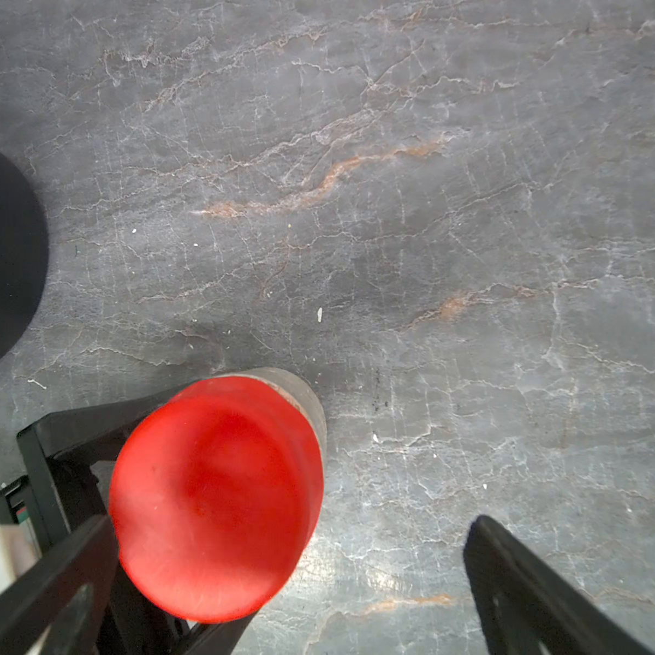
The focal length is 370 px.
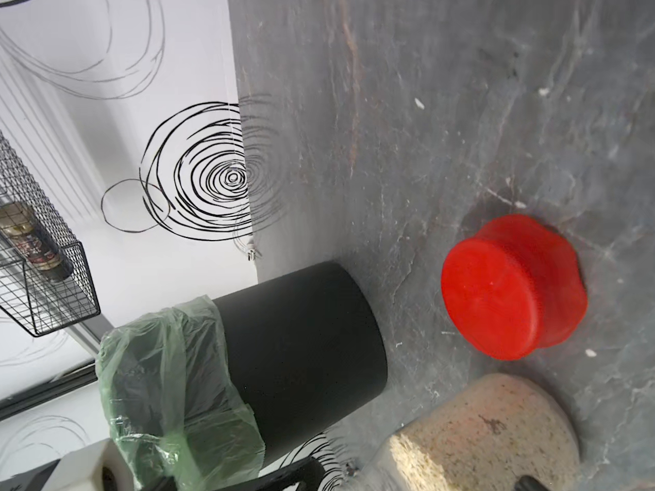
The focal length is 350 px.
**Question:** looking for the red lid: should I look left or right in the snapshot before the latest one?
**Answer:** left

